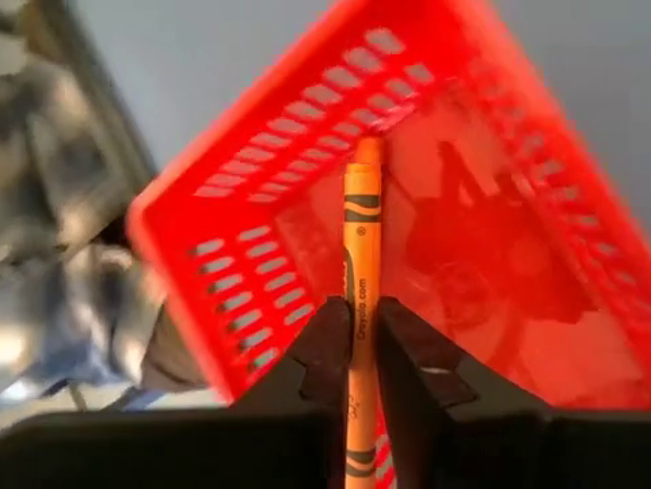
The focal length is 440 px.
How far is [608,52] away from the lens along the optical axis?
121mm

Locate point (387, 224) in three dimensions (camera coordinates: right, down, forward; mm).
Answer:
(22, -7, 156)

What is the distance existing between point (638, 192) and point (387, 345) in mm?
91

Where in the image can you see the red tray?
[544, 150]

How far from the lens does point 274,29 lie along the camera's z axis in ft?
0.56

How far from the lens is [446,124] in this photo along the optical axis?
5.52 inches

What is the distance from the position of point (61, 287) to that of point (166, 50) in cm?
25.4

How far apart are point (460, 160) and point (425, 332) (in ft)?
0.26

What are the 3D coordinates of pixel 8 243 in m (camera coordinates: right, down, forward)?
(-0.257, 0.000, 0.353)

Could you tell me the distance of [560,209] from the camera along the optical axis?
127mm

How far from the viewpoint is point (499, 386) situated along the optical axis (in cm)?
6.2

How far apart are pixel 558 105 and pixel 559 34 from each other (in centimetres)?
2.0

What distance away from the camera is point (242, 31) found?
6.98 inches

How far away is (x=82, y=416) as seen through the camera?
0.116 feet

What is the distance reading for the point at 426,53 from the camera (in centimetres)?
11.3

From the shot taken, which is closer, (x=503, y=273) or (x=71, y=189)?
(x=503, y=273)

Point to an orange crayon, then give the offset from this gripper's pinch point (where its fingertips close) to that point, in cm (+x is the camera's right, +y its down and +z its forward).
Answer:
(360, 258), offset (-0.3, -1.5, -1.2)

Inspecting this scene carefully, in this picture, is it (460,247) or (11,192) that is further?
(11,192)

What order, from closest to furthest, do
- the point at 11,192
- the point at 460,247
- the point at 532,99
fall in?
the point at 532,99
the point at 460,247
the point at 11,192
